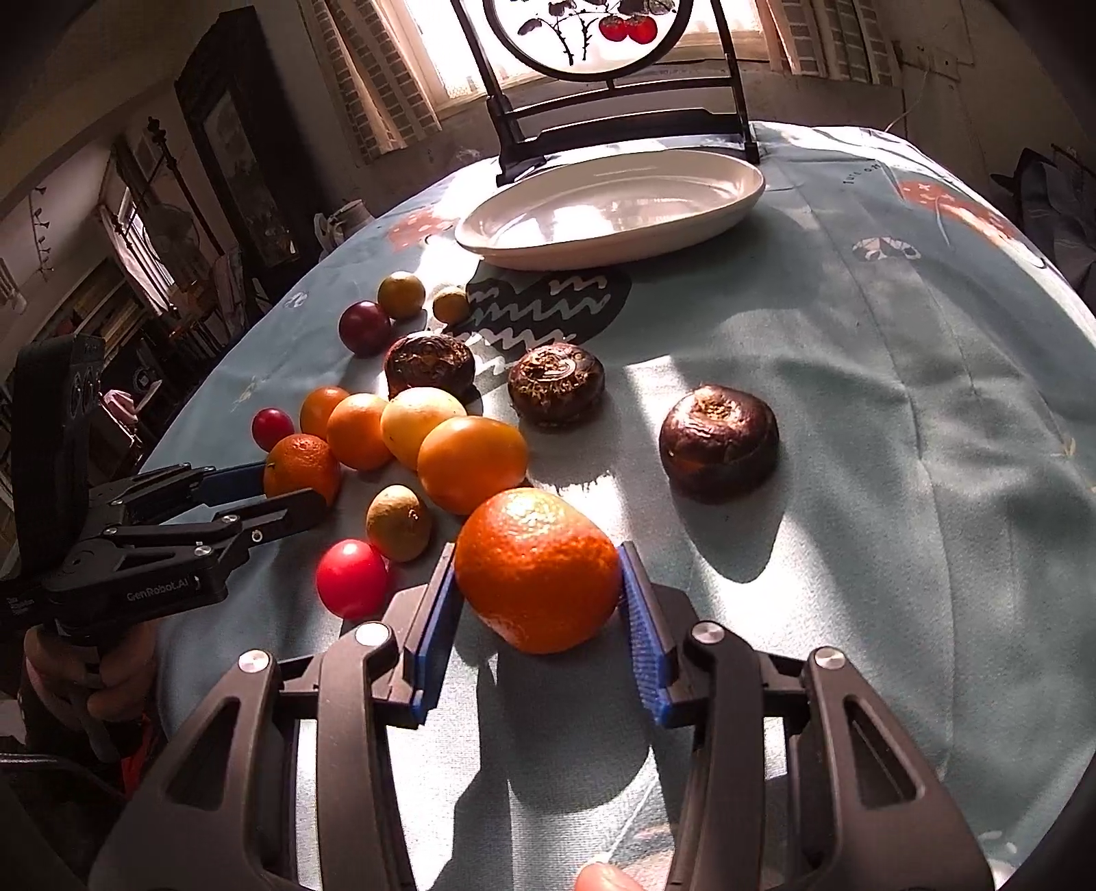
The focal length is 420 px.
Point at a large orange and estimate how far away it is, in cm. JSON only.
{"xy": [534, 567], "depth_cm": 9.3}
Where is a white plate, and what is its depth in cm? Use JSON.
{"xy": [618, 208], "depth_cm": 31.9}
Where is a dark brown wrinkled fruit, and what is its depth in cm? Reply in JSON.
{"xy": [720, 437], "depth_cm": 12.4}
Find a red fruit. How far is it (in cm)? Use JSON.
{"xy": [272, 425], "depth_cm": 23.1}
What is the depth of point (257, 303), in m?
1.625
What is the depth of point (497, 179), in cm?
51.6
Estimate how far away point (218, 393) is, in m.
0.366
